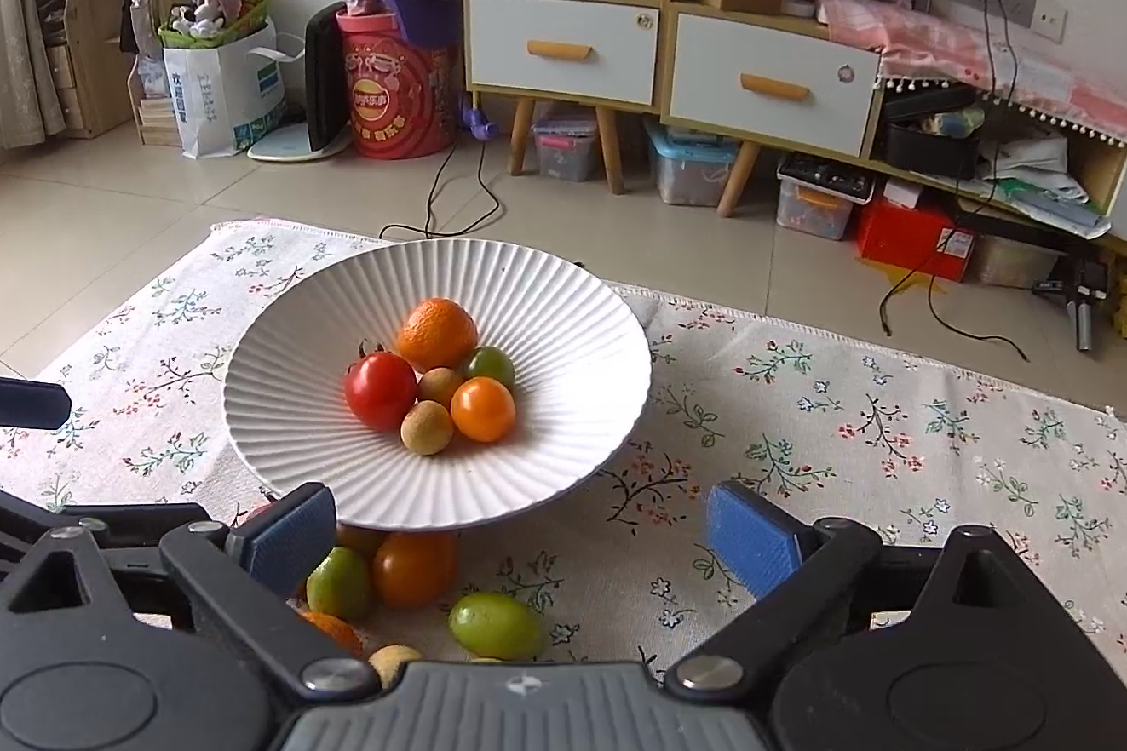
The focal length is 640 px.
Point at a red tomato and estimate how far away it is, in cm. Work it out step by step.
Location: (382, 383)
Edge pixels: (359, 419), (399, 357)
Size in the image = √((399 − 359)² + (419 − 357)²) = 74 px
Actual size ≈ 3.5 cm
Depth = focal length × actual size / size in the image = 640 × 3.5 / 74 = 30.3 cm
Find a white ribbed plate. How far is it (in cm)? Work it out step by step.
Location: (576, 345)
Edge pixels: (224, 398), (650, 370)
Size in the image = √((650 − 224)² + (398 − 370)²) = 427 px
Actual size ≈ 19.8 cm
Depth = focal length × actual size / size in the image = 640 × 19.8 / 427 = 29.7 cm
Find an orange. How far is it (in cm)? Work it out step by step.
Location: (439, 334)
Edge pixels: (414, 366), (461, 307)
Size in the image = √((461 − 414)² + (366 − 307)²) = 75 px
Actual size ≈ 3.7 cm
Depth = focal length × actual size / size in the image = 640 × 3.7 / 75 = 31.6 cm
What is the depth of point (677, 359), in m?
0.35
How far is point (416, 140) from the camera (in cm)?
132.4
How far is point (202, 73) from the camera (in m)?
1.28
